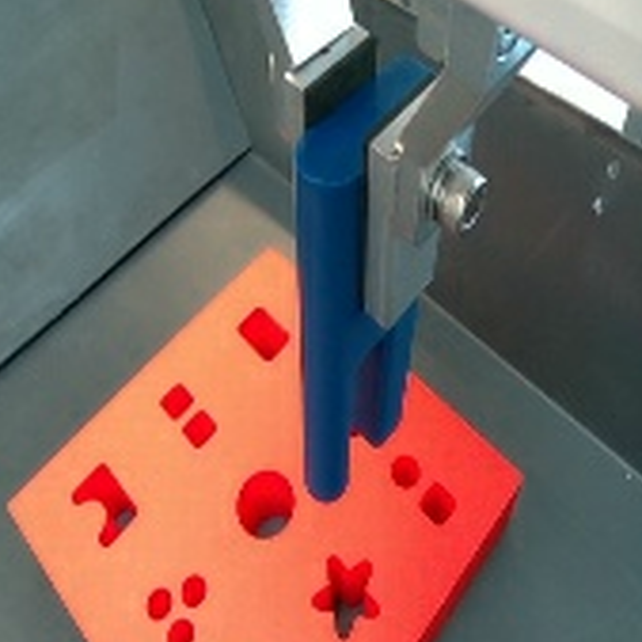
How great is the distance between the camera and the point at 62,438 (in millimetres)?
447

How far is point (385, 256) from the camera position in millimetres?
126

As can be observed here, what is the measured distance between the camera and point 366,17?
1.486 ft

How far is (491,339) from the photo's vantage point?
0.462m

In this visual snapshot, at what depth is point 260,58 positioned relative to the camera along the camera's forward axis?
0.542m

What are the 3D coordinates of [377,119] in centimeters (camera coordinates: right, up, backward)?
(1.2, 3.2, -13.0)

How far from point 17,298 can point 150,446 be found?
192mm

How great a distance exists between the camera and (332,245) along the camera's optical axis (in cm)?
12.7

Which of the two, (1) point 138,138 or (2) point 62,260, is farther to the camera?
(1) point 138,138

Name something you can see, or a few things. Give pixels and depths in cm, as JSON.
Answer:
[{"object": "bar", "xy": [336, 332], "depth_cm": 14.3}, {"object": "flat red board", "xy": [241, 560], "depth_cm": 34.0}]

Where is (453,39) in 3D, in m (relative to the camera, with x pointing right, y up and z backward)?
(0.022, 0.035, -0.100)

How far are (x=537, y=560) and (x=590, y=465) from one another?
0.234 ft

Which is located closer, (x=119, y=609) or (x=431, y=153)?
(x=431, y=153)

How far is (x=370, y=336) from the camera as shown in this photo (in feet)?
0.492

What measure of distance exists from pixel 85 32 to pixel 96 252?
14.5 centimetres

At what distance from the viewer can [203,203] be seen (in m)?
0.567

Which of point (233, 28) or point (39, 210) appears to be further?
point (233, 28)

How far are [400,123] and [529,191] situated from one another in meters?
0.315
